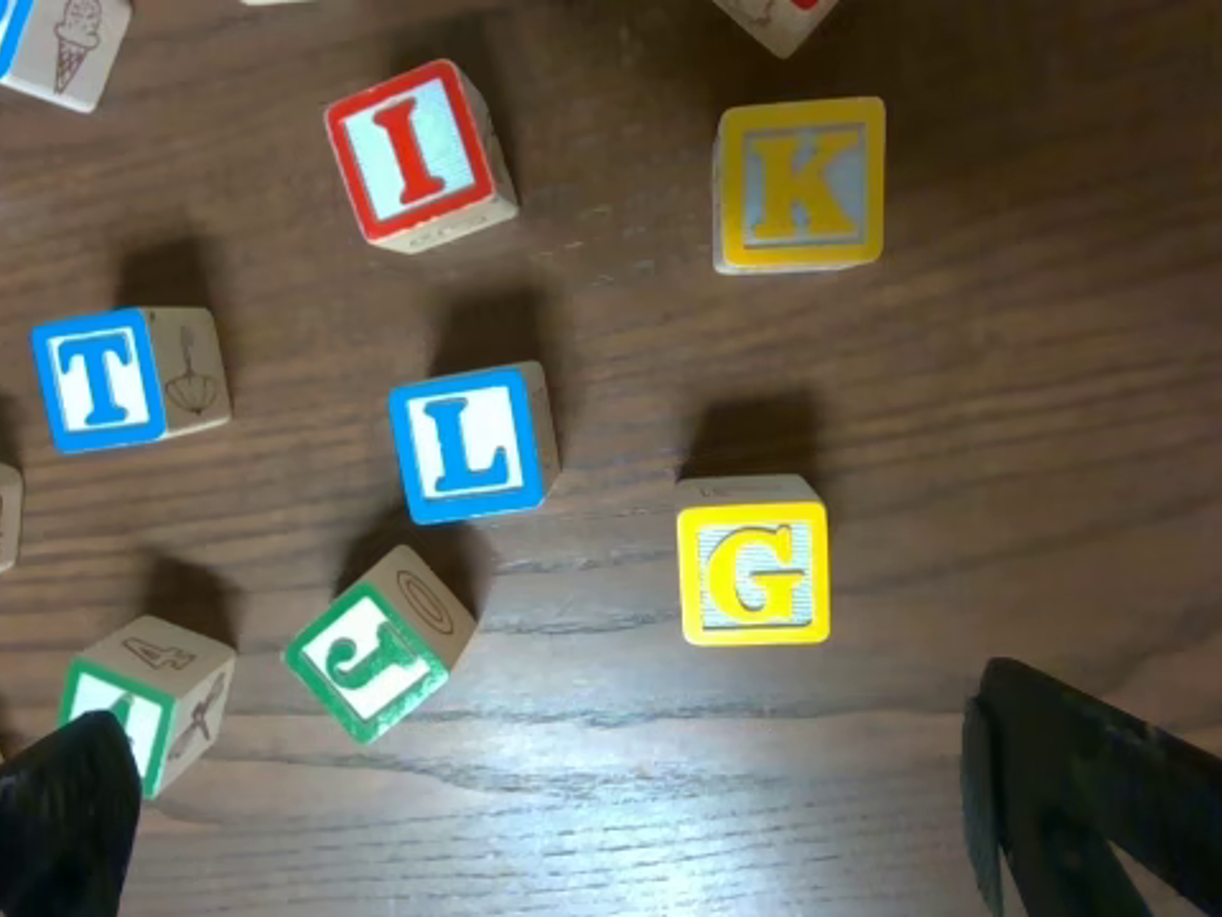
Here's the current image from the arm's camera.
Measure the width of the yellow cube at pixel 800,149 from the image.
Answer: 3.1 centimeters
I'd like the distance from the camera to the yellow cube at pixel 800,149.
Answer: 15.6 centimeters
